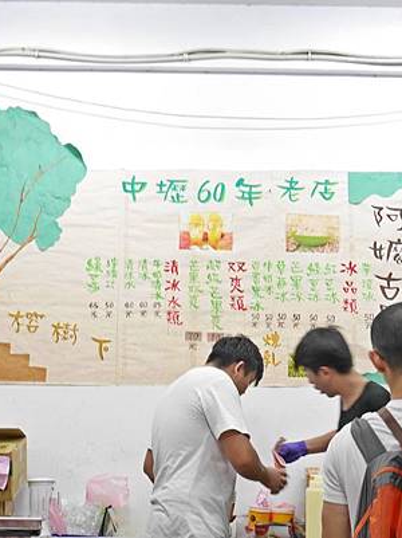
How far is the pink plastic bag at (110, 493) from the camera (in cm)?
397.9
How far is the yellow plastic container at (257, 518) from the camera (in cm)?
380.8
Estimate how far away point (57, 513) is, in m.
3.775
